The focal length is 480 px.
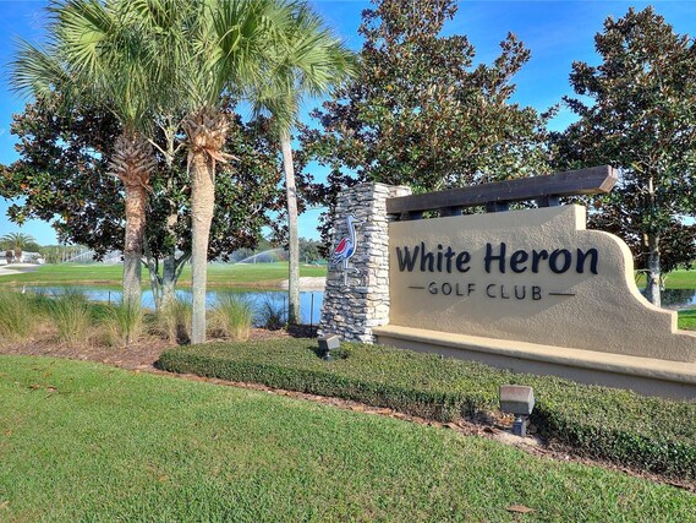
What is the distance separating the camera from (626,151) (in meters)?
10.5

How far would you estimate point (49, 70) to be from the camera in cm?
977

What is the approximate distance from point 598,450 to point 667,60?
32.7ft

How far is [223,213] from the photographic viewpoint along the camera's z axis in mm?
12147

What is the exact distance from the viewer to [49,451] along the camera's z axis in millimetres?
3951

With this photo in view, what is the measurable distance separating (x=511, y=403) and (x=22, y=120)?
1208 cm

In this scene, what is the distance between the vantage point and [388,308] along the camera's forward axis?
837 cm

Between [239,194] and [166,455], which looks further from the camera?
[239,194]

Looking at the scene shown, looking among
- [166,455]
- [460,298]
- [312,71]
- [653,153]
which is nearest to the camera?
[166,455]

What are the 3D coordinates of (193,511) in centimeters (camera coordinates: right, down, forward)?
(-95, 154, 296)

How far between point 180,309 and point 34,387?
362cm

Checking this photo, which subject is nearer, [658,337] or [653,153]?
[658,337]

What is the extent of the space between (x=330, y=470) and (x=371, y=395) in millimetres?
1802

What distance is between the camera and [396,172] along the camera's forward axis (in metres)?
11.0

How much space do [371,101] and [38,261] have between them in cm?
7850

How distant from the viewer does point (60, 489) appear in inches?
130

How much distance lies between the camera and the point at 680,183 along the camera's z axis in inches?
391

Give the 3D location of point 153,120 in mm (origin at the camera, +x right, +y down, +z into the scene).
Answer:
(-4083, -2956, 10127)

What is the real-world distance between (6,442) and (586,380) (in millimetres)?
5918

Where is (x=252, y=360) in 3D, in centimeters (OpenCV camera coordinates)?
(-128, 134, 648)

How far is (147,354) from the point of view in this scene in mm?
8173

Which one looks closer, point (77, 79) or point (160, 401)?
point (160, 401)

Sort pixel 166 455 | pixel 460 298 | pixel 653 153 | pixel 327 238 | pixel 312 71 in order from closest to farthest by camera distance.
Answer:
pixel 166 455
pixel 460 298
pixel 312 71
pixel 653 153
pixel 327 238
